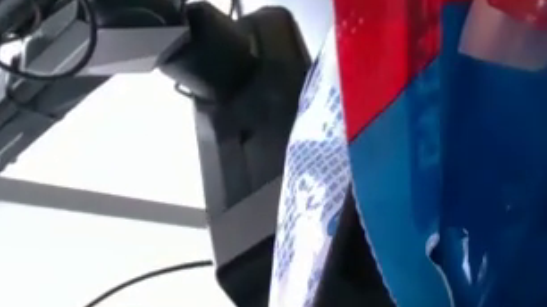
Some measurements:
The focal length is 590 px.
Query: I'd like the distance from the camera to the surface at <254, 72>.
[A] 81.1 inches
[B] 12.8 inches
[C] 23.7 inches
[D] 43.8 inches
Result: [C] 23.7 inches
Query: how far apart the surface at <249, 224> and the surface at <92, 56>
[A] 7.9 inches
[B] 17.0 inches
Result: [A] 7.9 inches
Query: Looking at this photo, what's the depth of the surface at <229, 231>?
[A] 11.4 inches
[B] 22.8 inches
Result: [B] 22.8 inches
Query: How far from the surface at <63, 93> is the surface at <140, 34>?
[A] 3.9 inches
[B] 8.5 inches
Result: [A] 3.9 inches
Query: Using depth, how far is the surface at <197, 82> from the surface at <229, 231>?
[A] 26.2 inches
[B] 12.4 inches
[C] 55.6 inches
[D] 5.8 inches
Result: [D] 5.8 inches
